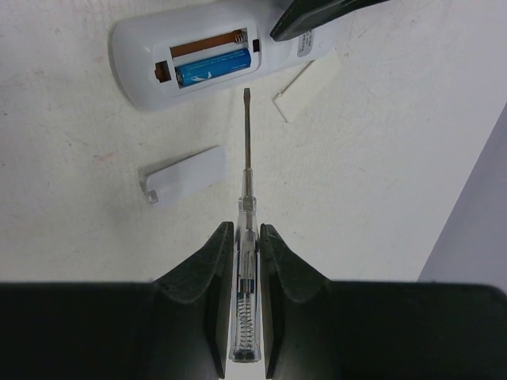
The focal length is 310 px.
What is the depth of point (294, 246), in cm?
33.9
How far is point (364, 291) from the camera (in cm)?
3.3
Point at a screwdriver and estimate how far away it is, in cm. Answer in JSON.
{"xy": [242, 259], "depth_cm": 12.4}
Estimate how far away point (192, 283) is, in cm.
7.5
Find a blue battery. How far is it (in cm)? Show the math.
Location: (198, 71)
Endpoints: (210, 58), (216, 76)
Apparent size = √((216 − 210)² + (76 − 58)²) = 19 px
Real size ≈ 1.0 cm
Depth = focal length × real size / apparent size = 310 × 1.0 / 19 = 16.3 cm
